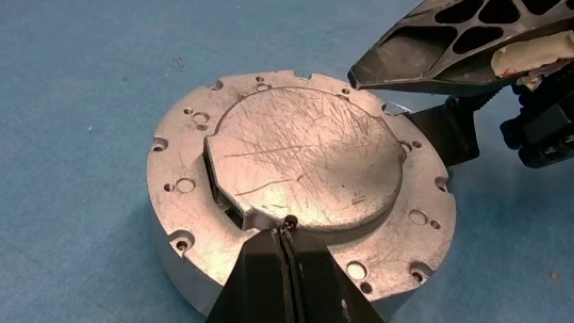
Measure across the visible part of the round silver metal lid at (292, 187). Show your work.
True size ≈ 8.6 cm
Opposite edges: (151, 200), (446, 175)
Size in the image = √((446 - 151)² + (200 - 175)²) = 296 px
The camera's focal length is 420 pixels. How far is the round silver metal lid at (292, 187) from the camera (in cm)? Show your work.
Depth = focal length × true size / size in the image = 420 × 8.6 / 296 = 12.2 cm
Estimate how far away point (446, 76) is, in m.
0.116
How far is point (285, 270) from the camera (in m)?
0.078
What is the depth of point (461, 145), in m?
0.164
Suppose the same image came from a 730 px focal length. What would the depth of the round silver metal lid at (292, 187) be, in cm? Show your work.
Depth = focal length × true size / size in the image = 730 × 8.6 / 296 = 21.2 cm
